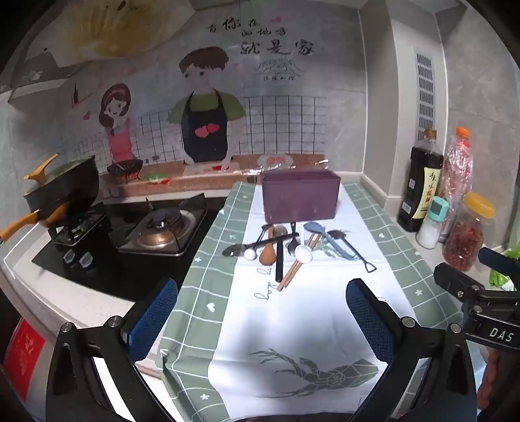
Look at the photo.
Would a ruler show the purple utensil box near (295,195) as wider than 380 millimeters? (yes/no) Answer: No
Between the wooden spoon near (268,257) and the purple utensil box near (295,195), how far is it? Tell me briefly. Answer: It's about 161 millimeters.
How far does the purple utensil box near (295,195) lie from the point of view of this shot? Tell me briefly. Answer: It's 450 millimeters away.
